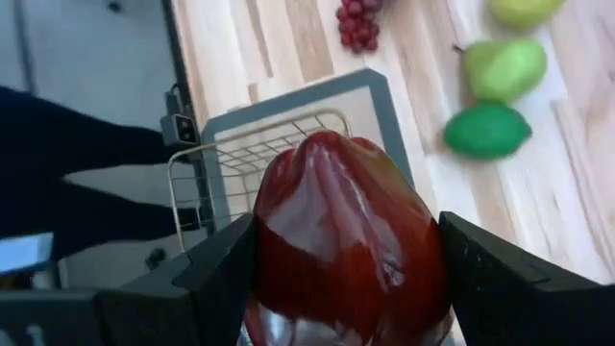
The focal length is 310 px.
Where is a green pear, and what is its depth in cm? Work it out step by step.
Position in the image: (504, 63)
Endpoints: (504, 41), (508, 101)
Span in pixels = √((508 - 504)² + (101 - 41)²) = 60 px
Physical span ≈ 6.6 cm
Distance from the camera = focal length × physical span / span in pixels = 310 × 6.6 / 60 = 34.1 cm
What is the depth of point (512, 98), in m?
0.348
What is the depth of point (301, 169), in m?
0.095
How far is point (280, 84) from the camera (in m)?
0.469
